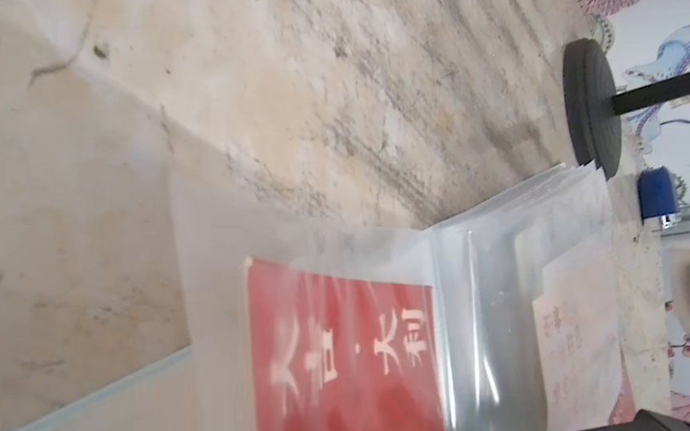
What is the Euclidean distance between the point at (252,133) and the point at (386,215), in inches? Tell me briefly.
The 3D distance between the point at (252,133) and the point at (386,215) comes to 2.8in.
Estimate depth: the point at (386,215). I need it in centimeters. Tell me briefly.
The point at (386,215) appears at a camera distance of 21.0cm.
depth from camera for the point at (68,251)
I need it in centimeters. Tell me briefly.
The estimated depth of the point at (68,251) from the camera is 10.4cm.
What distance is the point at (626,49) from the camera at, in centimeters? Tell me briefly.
The point at (626,49) appears at a camera distance of 59.7cm.
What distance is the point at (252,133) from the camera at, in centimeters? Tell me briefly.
The z-distance from the camera to the point at (252,133) is 15.6cm.
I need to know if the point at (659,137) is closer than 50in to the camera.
Yes.
